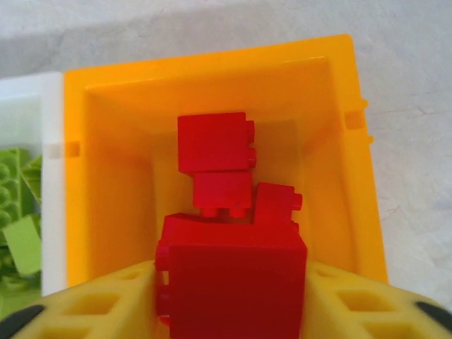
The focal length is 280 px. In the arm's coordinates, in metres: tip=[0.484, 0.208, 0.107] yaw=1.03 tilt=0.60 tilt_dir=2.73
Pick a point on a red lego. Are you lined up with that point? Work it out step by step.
Red lego: at (237, 286)
Going straight down, the gripper lands at: (226, 275)
Gap right in the image ≈ 0.005 m
Gap up in the image ≈ 0.002 m
Image right, in the arm's axes = (cos(yaw), sin(yaw)) = (cos(1.03), sin(1.03)) = (0.515, 0.857)
Image up, in the arm's axes = (-sin(yaw), cos(yaw)) = (-0.857, 0.515)
Move = gap right * image right + gap up * image up = 0.005 * (0.515, 0.857) + 0.002 * (-0.857, 0.515) = (0.001, 0.005) m
Goal = tip + move = (0.484, 0.208) + (0.001, 0.005) = (0.485, 0.213) m
Length of the move = sqrt(0.001^2 + 0.005^2) = 0.005 m
Lined up (within 0.02 m)? 0.005 < 0.02, so yes
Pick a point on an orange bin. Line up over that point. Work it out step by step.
Orange bin: at (113, 177)
Going straight down, the gripper lands at: (226, 275)
Gap right in the image ≈ -0.056 m
Gap up in the image ≈ 0.037 m
Image right, in the arm's axes = (cos(yaw), sin(yaw)) = (cos(1.03), sin(1.03)) = (0.515, 0.857)
Image up, in the arm's axes = (-sin(yaw), cos(yaw)) = (-0.857, 0.515)
Move = gap right * image right + gap up * image up = -0.056 * (0.515, 0.857) + 0.037 * (-0.857, 0.515) = (-0.061, -0.029) m
Goal = tip + move = (0.484, 0.208) + (-0.061, -0.029) = (0.423, 0.179) m
Length of the move = sqrt((-0.061)^2 + (-0.029)^2) = 0.068 m
Already lined up (within 0.02 m)? 0.068 >= 0.02, so no
